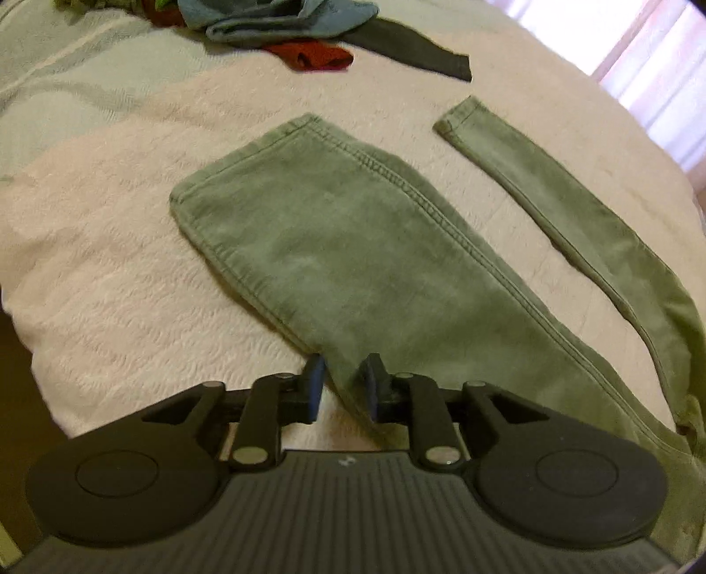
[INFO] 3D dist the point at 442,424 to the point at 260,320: 137 mm.
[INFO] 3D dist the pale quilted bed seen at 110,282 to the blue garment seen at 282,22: 365 mm.
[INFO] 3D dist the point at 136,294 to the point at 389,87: 364 mm.
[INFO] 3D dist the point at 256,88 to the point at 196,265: 216 mm.
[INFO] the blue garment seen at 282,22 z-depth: 311 mm.
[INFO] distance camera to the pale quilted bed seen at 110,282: 175 mm.
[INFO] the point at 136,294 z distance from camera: 177 mm.
